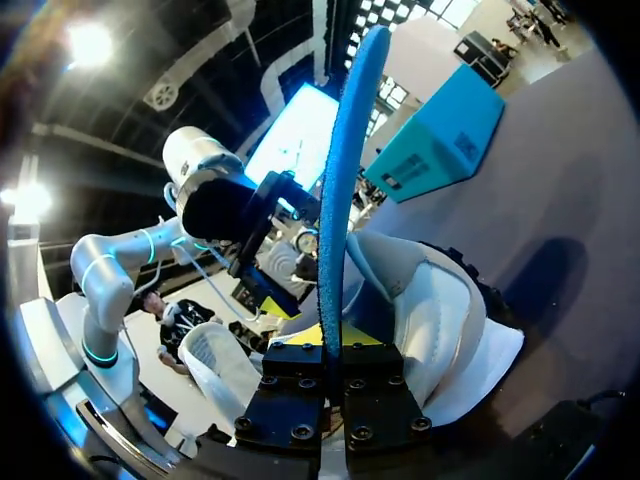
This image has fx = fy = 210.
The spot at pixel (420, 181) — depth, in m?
0.423m
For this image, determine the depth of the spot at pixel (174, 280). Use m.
3.989m
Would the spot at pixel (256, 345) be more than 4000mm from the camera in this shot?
nope
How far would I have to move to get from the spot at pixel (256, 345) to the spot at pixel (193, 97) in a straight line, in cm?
523.6cm
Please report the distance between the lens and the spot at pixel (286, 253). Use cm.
314.8cm
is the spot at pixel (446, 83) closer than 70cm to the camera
yep
